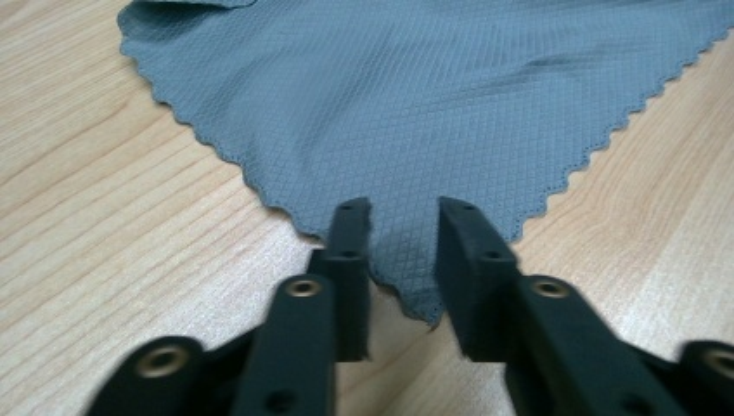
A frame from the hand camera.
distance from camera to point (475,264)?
I'd say 7.0 cm.
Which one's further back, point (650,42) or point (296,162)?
Point (650,42) lies farther out.
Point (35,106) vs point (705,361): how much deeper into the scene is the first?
It's 8.9 cm farther away.
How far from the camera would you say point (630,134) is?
That's 13.9 cm.
